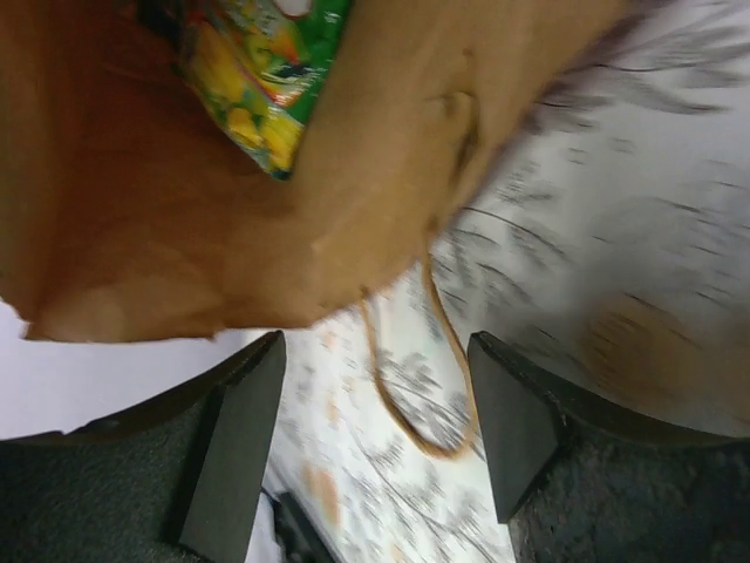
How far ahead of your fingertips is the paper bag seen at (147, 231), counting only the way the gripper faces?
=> 14.2 cm.
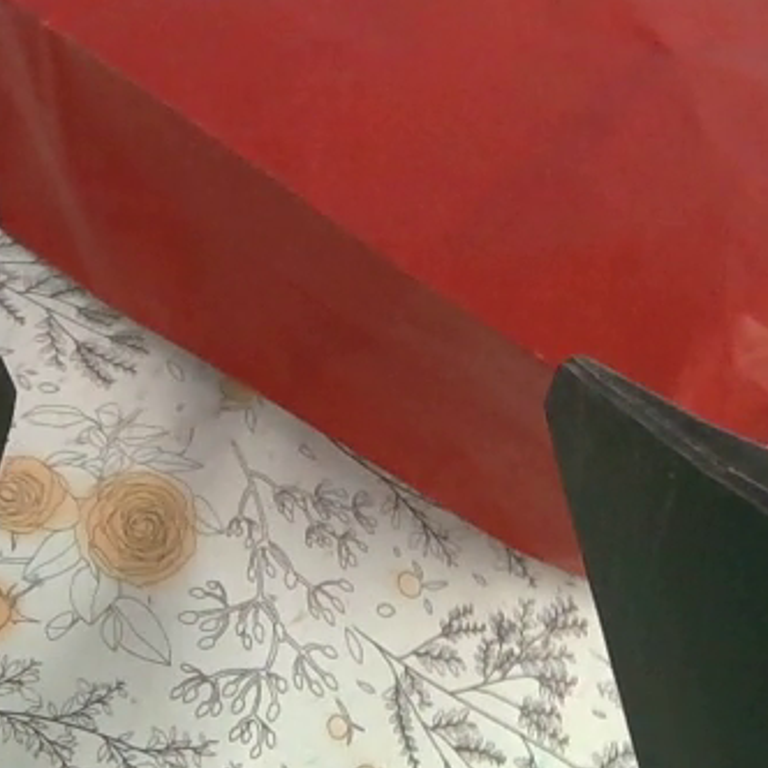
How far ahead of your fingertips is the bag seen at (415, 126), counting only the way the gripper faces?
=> 9.2 cm.
